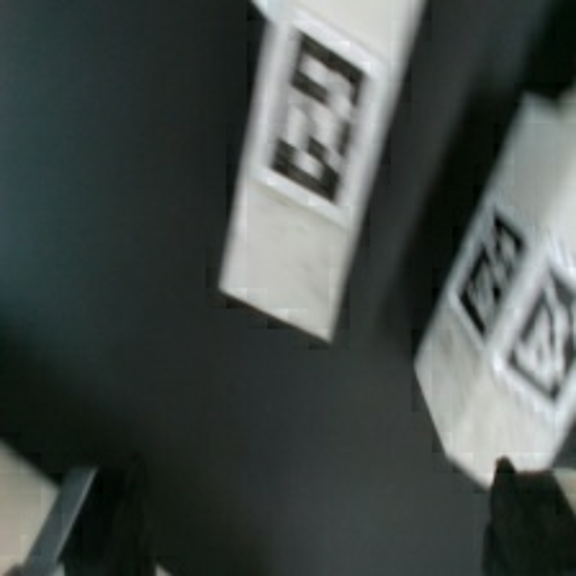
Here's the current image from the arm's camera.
<question>Checking: how far is the surface at (477, 52) from the surface at (212, 225) in cm? Just the number.</question>
<answer>9.0</answer>
<question>Checking: how far is the surface at (271, 227) from the surface at (196, 389) in cm? Just the number.</question>
<answer>6.0</answer>
<question>Checking: how far is the surface at (420, 240) from the surface at (255, 415) in cm? Just the number.</question>
<answer>6.9</answer>
<question>How far from the camera would you say the surface at (255, 415) is in cm? Just the number.</question>
<answer>15.1</answer>
<question>Is the surface at (271, 227) further back in the scene than the surface at (420, 240)? Write 1 for yes and 0 for no.</question>
<answer>0</answer>
